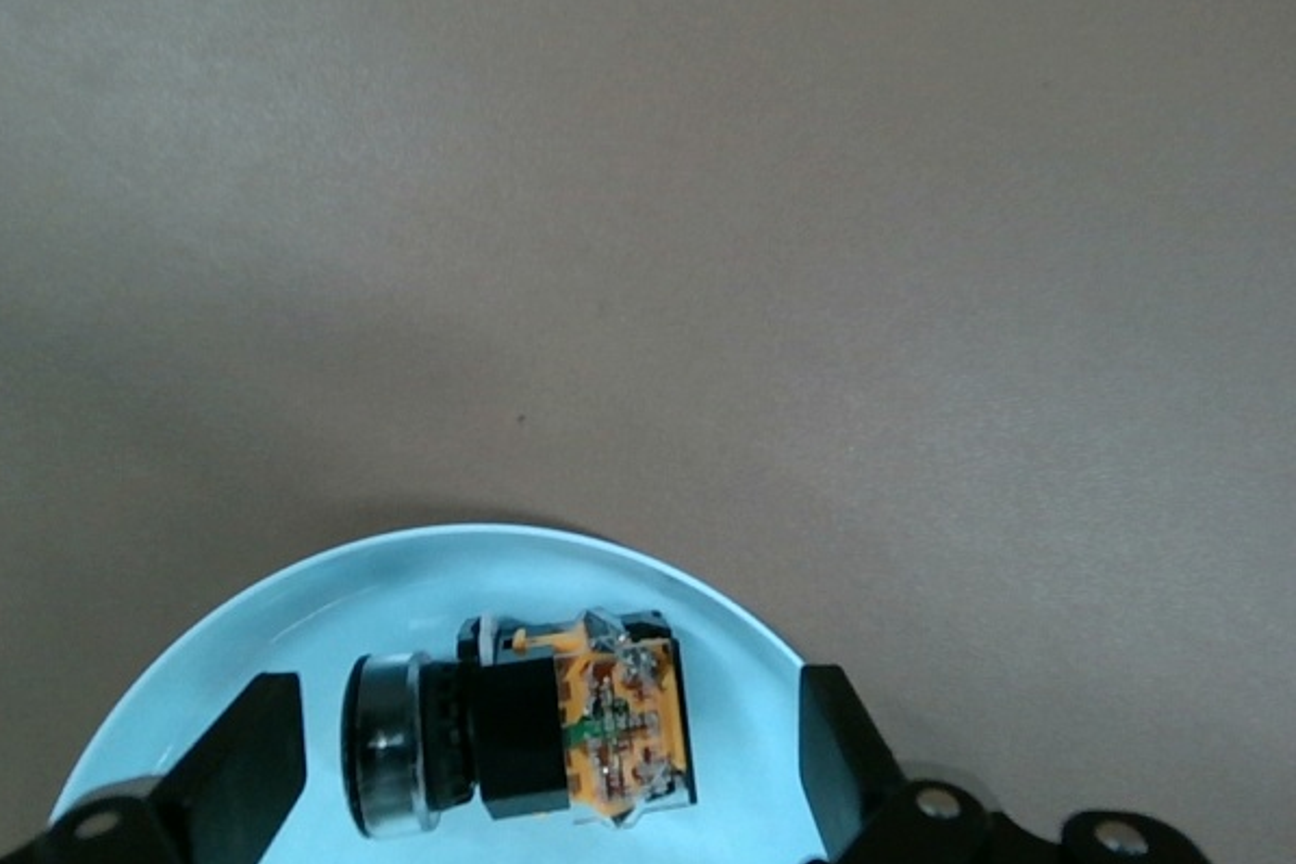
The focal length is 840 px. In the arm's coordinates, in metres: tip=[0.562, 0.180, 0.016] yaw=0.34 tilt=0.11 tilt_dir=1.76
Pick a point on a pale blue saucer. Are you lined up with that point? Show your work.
Pale blue saucer: pixel (426, 578)
Going straight down, the gripper lands at: (555, 686)
Gap right in the image ≈ -0.029 m
Gap up in the image ≈ 0.018 m
Image right, in the arm's axes = (cos(yaw), sin(yaw)) = (cos(0.34), sin(0.34)) = (0.943, 0.333)
Image up, in the arm's axes = (-sin(yaw), cos(yaw)) = (-0.333, 0.943)
Move = gap right × image right + gap up × image up = -0.029 × (0.943, 0.333) + 0.018 × (-0.333, 0.943) = (-0.033, 0.007) m
New position = tip + move = (0.562, 0.180) + (-0.033, 0.007) = (0.529, 0.187) m
Distance to move = √((-0.033)² + 0.007²) = 0.034 m
Lined up (within 0.02 m)? 0.034 ≥ 0.02, so no
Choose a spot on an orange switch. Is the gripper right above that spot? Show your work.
Orange switch: pixel (556, 717)
Going straight down, the gripper lands at: (555, 686)
Gap right in the image ≈ 0.000 m
Gap up in the image ≈ -0.006 m
Image right, in the arm's axes = (cos(yaw), sin(yaw)) = (cos(0.34), sin(0.34)) = (0.943, 0.333)
Image up, in the arm's axes = (-sin(yaw), cos(yaw)) = (-0.333, 0.943)
Move = gap right × image right + gap up × image up = 0.000 × (0.943, 0.333) + (-0.006) × (-0.333, 0.943) = (0.002, -0.006) m
New position = tip + move = (0.562, 0.180) + (0.002, -0.006) = (0.564, 0.174) m
Distance to move = √(0.002² + (-0.006)²) = 0.006 m
Lined up (within 0.02 m)? 0.006 < 0.02, so yes
